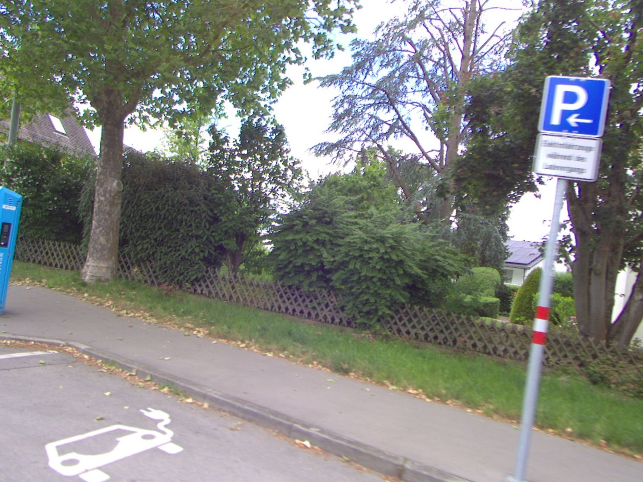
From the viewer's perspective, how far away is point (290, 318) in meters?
10.2

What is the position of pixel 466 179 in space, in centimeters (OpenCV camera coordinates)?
(266, -109, 846)

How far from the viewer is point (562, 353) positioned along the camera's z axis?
9.37 m

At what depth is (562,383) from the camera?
7.50 m

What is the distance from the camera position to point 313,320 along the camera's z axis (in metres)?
10.5

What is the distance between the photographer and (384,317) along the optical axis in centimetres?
1044

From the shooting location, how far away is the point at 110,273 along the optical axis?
9.48m

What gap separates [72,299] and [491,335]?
328 inches

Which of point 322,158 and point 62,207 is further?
point 322,158

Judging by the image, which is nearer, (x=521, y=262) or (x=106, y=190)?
(x=106, y=190)

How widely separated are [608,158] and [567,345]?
22.8 ft

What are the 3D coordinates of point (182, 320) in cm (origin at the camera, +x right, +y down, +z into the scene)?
(-239, 132, 759)

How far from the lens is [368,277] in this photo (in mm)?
9794

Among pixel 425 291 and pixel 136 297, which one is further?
pixel 425 291

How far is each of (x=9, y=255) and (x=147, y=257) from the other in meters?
5.27

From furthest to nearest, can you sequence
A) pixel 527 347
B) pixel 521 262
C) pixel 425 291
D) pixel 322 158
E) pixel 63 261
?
pixel 521 262 > pixel 322 158 > pixel 63 261 > pixel 425 291 > pixel 527 347

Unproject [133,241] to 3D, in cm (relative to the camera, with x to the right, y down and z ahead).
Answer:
(-489, 1, 1153)

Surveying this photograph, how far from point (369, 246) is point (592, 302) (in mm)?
5187

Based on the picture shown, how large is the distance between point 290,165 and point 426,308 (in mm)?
5255

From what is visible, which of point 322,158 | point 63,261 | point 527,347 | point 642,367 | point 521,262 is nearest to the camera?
point 642,367

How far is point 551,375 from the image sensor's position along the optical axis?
7541 mm

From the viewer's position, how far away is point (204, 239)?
11197mm

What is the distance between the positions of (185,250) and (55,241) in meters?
4.63
